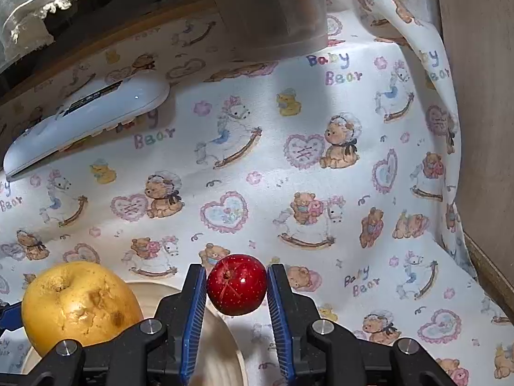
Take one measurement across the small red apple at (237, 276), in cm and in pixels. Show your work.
Actual span ≈ 2.6 cm
Edge pixels: (237, 254), (237, 316)
Apparent span = 316 - 254 = 62 px
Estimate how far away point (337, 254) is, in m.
0.20
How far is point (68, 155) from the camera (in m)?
0.16
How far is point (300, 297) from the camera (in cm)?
9.7
